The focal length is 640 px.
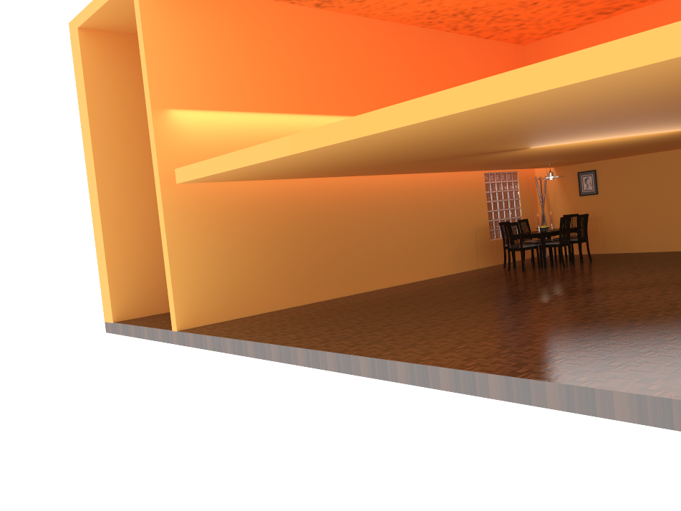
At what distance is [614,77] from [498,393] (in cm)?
204

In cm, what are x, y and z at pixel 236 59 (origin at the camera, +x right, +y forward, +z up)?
(-135, 824, 254)

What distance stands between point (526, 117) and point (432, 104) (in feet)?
2.90

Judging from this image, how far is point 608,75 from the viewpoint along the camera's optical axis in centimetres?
337

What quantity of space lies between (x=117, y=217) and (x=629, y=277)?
7.08 m

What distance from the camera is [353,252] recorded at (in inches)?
372

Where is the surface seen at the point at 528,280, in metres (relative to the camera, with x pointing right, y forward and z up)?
(2.64, 8.94, -0.35)

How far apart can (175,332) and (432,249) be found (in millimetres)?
4718

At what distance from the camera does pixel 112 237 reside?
9.15m

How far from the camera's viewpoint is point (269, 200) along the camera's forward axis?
851 cm

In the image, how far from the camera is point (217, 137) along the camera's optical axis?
8019 millimetres

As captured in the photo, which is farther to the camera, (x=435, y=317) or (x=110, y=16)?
(x=110, y=16)

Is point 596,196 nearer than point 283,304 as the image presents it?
No

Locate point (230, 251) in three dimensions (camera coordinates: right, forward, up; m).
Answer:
(-1.41, 8.10, 0.05)

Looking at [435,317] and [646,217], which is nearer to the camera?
[435,317]

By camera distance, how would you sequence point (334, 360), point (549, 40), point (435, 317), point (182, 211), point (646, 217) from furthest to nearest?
point (549, 40), point (646, 217), point (182, 211), point (435, 317), point (334, 360)

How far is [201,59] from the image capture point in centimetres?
790

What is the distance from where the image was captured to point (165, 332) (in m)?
7.85

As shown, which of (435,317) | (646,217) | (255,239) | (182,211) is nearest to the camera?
(435,317)

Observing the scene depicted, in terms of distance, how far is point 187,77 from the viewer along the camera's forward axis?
7773mm

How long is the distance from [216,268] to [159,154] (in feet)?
5.08

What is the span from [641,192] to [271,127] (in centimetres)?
678

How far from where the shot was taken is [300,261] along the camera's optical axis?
8818 mm
